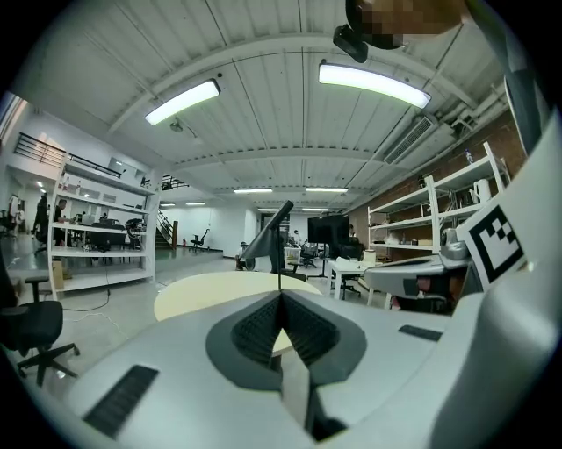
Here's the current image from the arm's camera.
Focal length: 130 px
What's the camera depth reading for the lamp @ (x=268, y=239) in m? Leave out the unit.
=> 0.58
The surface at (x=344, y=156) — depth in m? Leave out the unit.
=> 2.45
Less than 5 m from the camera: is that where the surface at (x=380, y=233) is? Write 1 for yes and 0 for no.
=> 1
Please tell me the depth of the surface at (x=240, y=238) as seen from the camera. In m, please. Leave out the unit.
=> 5.41
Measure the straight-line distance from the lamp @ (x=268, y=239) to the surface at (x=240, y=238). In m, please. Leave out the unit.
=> 5.13
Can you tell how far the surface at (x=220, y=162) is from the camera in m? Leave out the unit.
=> 2.79
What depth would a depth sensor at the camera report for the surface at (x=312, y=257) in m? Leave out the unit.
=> 5.00
